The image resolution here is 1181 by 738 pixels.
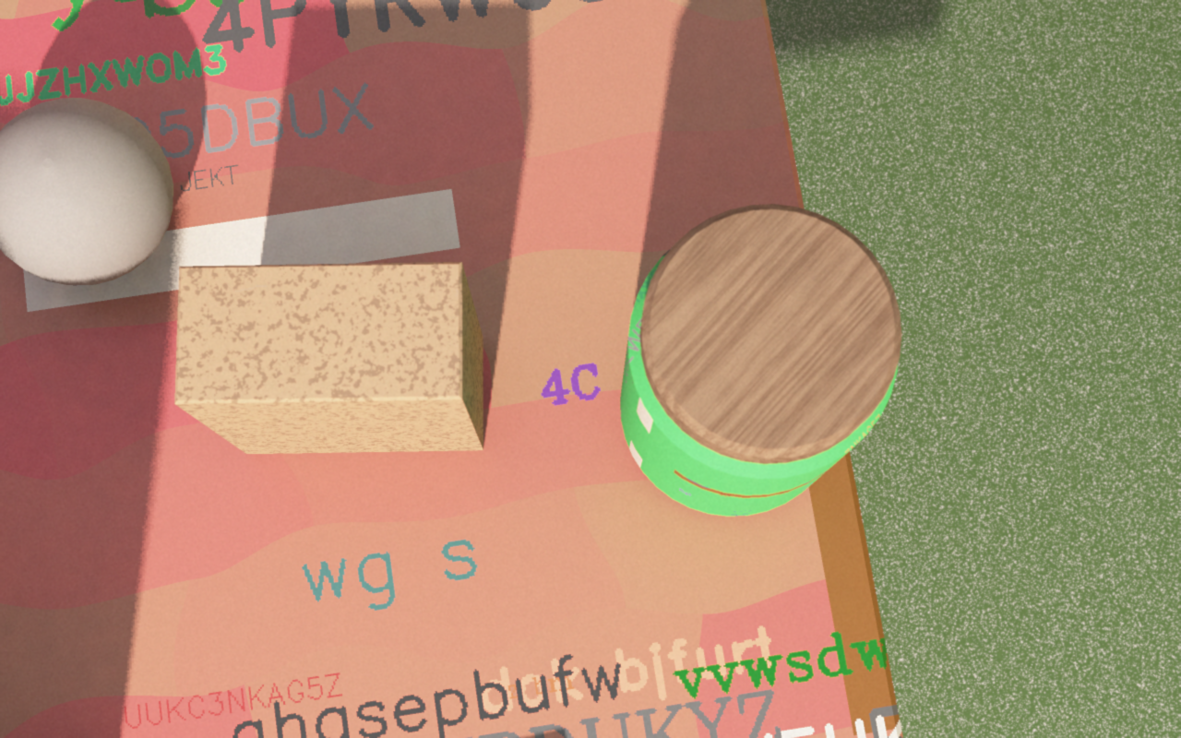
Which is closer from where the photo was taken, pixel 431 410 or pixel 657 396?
pixel 657 396

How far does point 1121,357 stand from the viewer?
4.268 feet

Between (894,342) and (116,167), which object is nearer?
(894,342)

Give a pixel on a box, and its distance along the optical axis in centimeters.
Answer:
(331, 356), 42.2 centimeters

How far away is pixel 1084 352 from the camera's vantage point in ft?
4.27

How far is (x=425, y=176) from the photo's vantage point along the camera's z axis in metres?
0.53

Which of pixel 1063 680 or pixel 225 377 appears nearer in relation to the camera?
pixel 225 377

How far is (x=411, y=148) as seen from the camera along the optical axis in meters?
0.53

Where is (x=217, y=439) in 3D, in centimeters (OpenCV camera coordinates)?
(-11.7, 2.2, 51.3)

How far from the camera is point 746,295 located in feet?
1.31

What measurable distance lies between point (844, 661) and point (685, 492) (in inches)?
3.04

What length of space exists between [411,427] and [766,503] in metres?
0.10

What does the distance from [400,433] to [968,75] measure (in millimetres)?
980

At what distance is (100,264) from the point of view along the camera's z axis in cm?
48.5

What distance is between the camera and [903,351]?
1301mm

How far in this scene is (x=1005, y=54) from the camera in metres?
1.35

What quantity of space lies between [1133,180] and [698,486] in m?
0.98

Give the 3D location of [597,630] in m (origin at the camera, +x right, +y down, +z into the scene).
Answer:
(0.002, 0.080, 0.502)

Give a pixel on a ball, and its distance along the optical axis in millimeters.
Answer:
[81,192], 472 millimeters
